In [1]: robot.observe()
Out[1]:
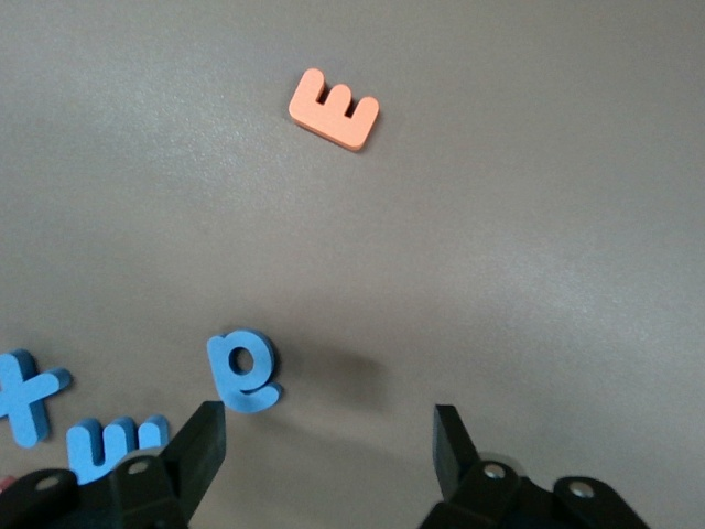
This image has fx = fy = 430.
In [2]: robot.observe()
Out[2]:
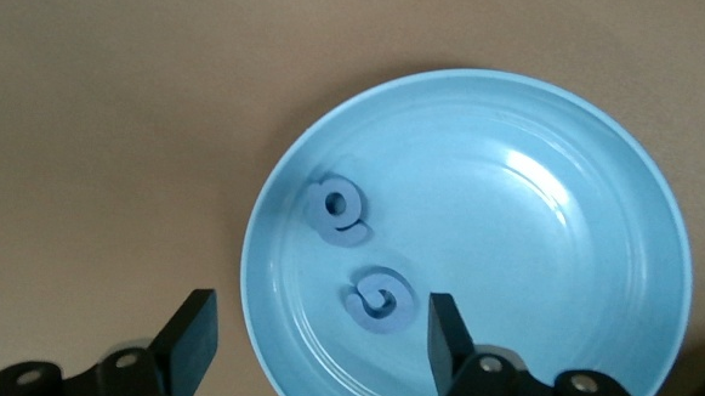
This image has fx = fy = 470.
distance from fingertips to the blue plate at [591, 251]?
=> 137 mm.
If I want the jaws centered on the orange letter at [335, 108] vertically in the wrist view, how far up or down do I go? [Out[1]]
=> Up by 123 mm.
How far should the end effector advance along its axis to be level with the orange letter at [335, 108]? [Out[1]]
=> 9 mm.
